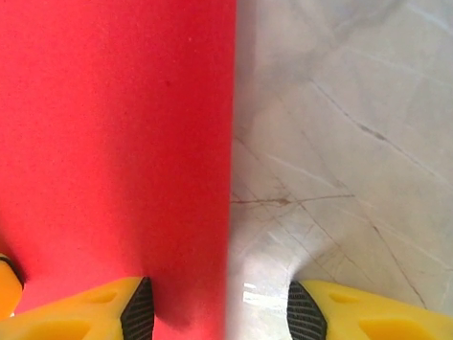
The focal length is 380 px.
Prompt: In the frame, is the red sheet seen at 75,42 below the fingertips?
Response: No.

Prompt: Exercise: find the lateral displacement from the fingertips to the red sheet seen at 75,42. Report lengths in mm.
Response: 30 millimetres left.

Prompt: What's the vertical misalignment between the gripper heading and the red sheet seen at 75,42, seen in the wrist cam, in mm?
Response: 59 millimetres up.

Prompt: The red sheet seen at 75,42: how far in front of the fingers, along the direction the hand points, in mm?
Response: 11 millimetres.

